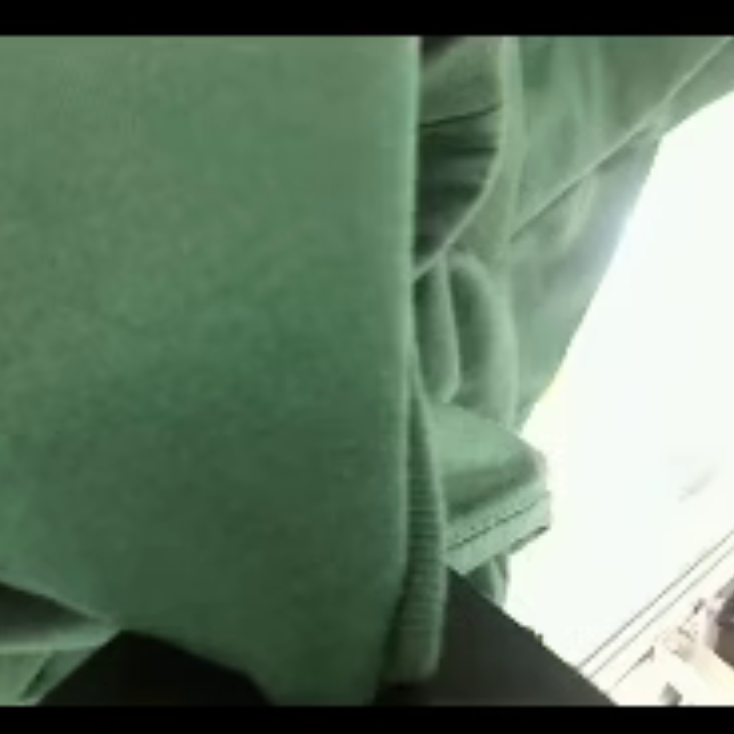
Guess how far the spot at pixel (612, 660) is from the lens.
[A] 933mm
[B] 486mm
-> B
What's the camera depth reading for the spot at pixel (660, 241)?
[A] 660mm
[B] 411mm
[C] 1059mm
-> B
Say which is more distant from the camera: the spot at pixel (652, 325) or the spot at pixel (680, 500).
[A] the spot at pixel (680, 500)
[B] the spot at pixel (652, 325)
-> A
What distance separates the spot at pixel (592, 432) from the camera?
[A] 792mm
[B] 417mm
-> B
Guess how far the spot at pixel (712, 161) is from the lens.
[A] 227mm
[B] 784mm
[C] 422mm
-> C
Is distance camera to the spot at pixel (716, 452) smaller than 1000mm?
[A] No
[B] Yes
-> B
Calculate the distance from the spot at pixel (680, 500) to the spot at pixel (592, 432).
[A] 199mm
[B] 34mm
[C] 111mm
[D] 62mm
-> C
